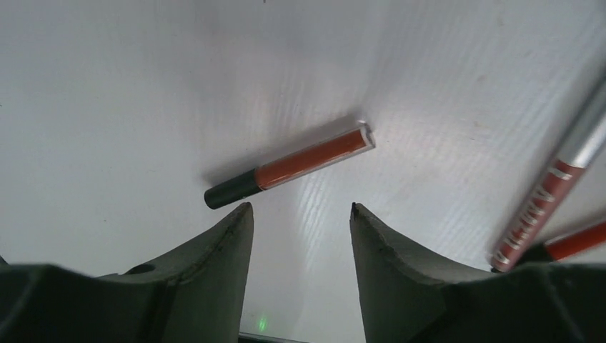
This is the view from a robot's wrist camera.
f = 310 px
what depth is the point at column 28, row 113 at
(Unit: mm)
168 millimeters
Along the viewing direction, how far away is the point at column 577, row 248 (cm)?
18 centimeters
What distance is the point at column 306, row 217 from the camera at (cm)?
20 centimeters
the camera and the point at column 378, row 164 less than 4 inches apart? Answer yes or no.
no
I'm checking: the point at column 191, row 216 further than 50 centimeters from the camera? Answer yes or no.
no
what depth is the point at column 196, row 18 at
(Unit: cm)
13 centimeters
